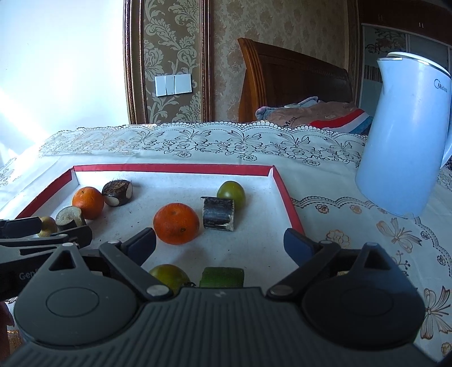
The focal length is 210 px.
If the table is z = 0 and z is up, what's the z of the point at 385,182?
It's 3.6 centimeters up.
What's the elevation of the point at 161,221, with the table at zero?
Its height is 3.0 centimeters.
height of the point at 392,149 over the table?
Its height is 8.4 centimeters.
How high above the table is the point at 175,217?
Its height is 3.2 centimeters.
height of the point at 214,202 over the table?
Its height is 3.5 centimeters.
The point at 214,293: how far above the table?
It's 10.3 centimeters up.
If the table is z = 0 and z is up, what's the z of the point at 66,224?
Its height is 3.5 centimeters.
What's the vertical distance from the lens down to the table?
The camera is at 16.0 centimeters.
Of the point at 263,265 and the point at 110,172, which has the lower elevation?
It's the point at 263,265.
